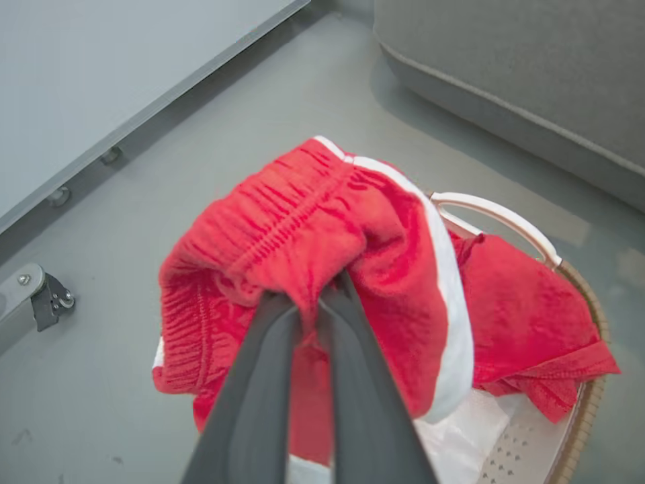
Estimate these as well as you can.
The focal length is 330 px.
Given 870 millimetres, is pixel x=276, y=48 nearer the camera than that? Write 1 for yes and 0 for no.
1
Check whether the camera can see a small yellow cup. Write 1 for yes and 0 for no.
0
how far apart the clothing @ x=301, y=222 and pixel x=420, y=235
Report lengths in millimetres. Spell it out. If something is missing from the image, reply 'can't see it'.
Thirty-nine millimetres
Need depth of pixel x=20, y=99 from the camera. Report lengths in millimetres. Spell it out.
Three hundred sixty-seven millimetres
